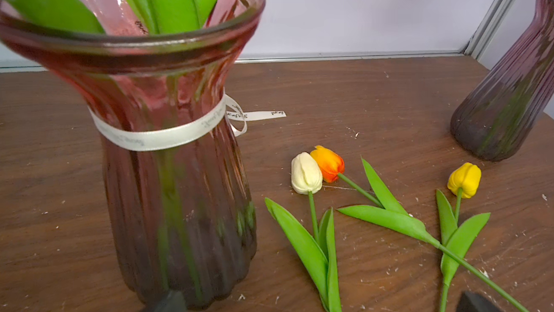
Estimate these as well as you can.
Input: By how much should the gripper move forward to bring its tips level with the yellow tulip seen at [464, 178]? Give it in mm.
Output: Approx. 236 millimeters.
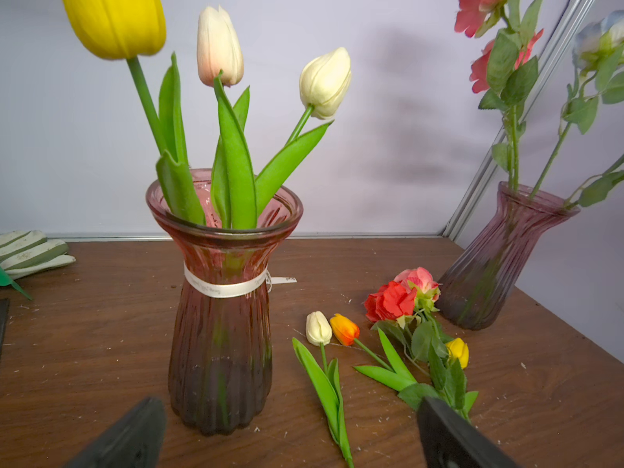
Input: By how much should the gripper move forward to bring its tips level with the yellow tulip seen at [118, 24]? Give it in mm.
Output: Approx. 59 millimeters.
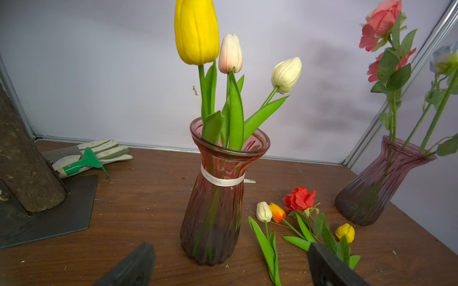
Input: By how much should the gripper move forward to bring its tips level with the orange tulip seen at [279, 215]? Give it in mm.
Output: Approx. 213 millimeters.
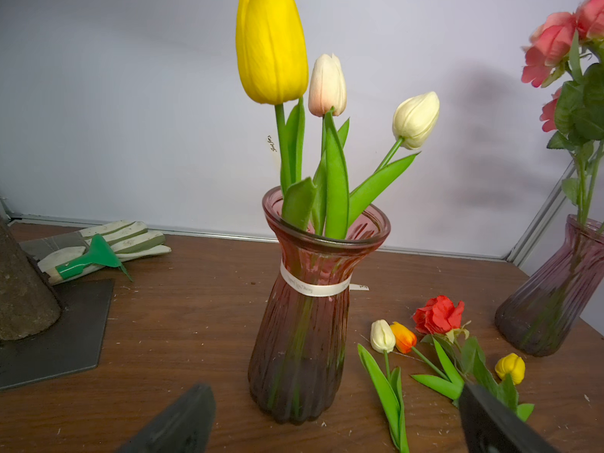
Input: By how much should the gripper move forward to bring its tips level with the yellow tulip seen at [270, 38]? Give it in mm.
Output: Approx. 82 millimeters.
